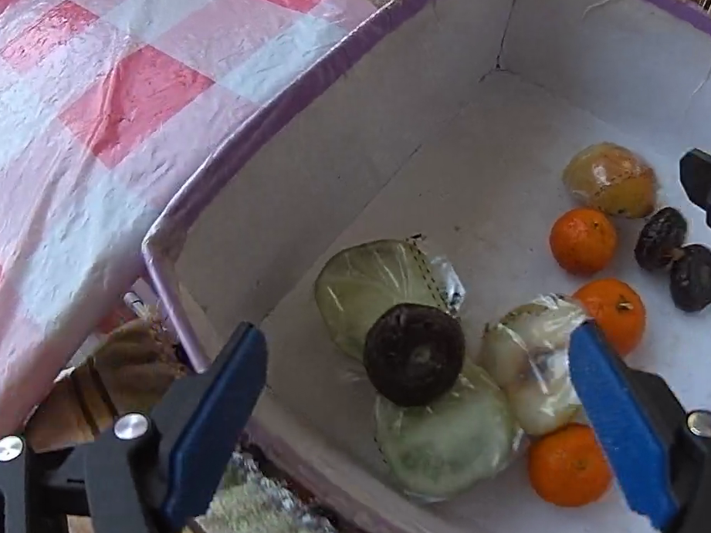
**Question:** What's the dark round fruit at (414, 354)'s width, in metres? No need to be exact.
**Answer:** I'd put it at 0.04 metres.

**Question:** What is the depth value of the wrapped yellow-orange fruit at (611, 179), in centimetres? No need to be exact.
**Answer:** About 26 centimetres from the camera.

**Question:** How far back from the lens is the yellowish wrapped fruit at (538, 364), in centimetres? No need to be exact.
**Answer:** About 20 centimetres from the camera.

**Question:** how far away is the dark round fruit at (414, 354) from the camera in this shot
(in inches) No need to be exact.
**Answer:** Its depth is about 7 inches.

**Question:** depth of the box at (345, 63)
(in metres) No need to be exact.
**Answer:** The depth is 0.19 metres.

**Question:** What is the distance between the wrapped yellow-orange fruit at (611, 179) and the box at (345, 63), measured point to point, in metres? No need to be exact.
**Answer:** I'd say 0.16 metres.

